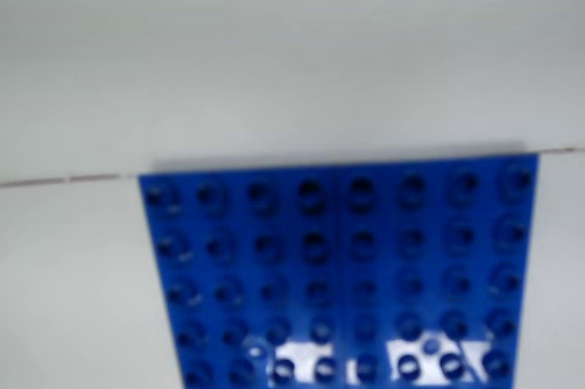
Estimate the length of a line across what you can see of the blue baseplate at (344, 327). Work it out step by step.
Real span ≈ 10.0 cm
Edge pixels: (173, 337), (520, 318)
Apparent span = √((520 − 173)² + (337 − 318)²) = 348 px
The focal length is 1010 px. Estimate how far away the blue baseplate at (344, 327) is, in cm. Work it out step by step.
Depth = focal length × real span / apparent span = 1010 × 10.0 / 348 = 29.0 cm
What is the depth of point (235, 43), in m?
0.267
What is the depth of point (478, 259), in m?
0.287
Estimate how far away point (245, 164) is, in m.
0.279
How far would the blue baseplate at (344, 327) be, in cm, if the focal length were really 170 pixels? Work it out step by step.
Depth = focal length × real span / apparent span = 170 × 10.0 / 348 = 4.9 cm
